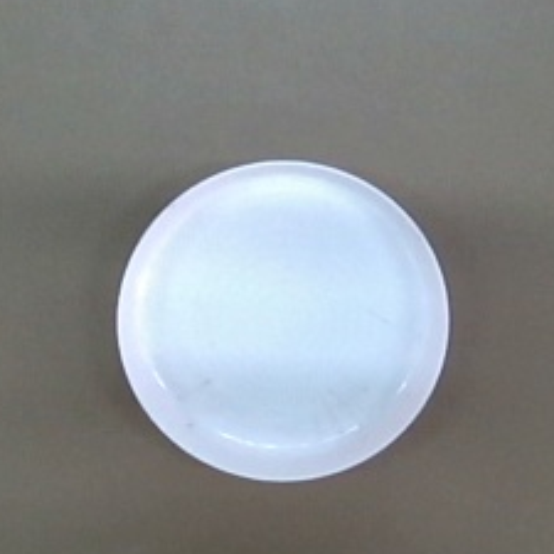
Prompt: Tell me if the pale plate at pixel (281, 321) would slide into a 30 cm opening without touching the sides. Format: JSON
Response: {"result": true}

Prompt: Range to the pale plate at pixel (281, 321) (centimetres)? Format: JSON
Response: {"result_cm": 55}

